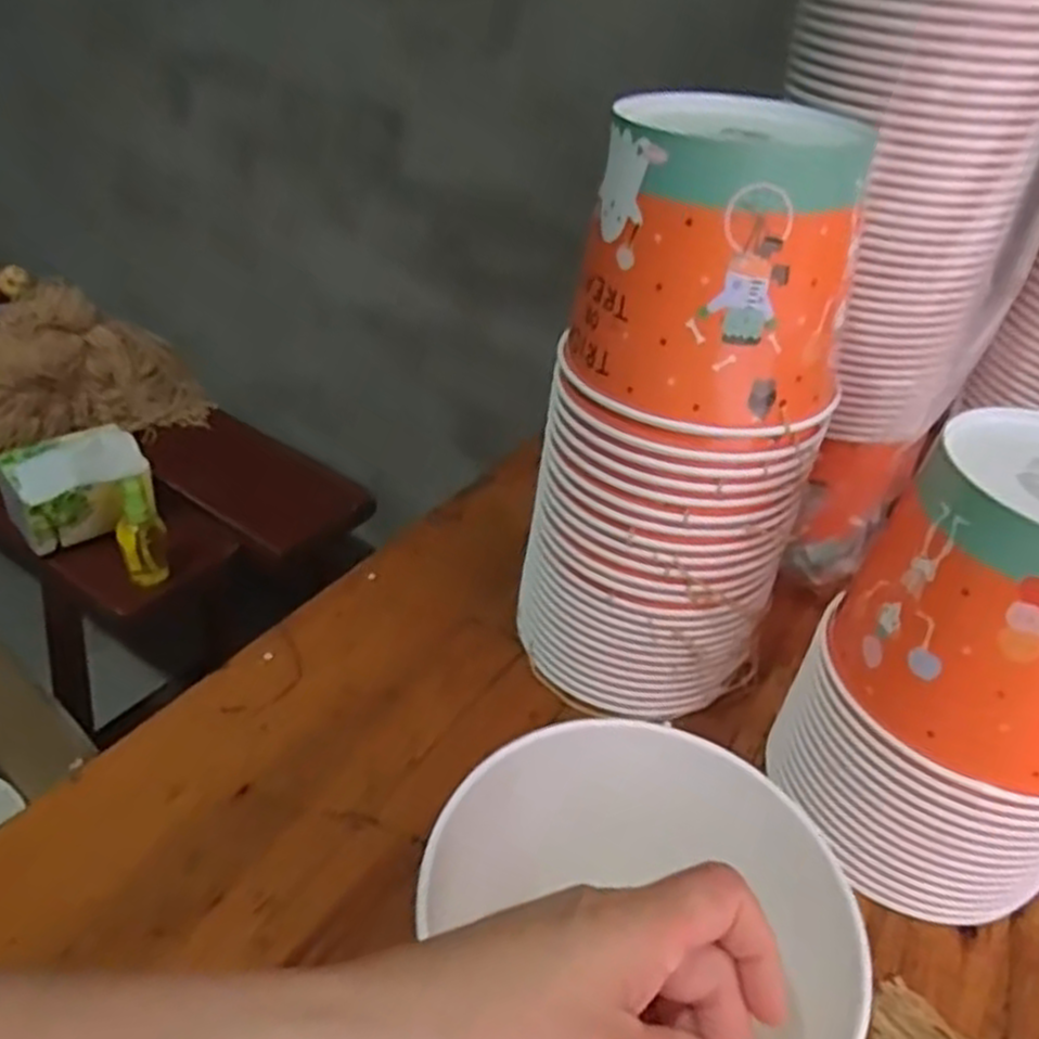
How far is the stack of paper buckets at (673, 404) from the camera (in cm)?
49.8
